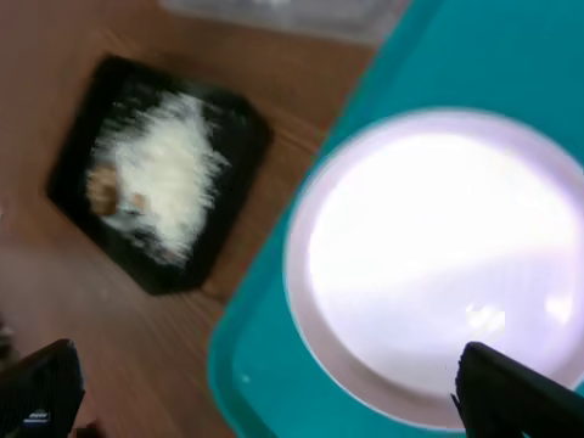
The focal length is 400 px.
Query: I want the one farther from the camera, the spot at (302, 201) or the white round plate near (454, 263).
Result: The spot at (302, 201).
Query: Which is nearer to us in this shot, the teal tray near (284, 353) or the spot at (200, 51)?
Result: The teal tray near (284, 353).
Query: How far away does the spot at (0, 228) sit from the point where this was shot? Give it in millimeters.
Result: 591 mm.
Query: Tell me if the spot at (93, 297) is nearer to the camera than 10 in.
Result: No.
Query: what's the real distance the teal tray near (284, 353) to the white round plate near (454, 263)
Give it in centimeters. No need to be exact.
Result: 14 cm.
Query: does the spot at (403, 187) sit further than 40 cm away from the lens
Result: No.
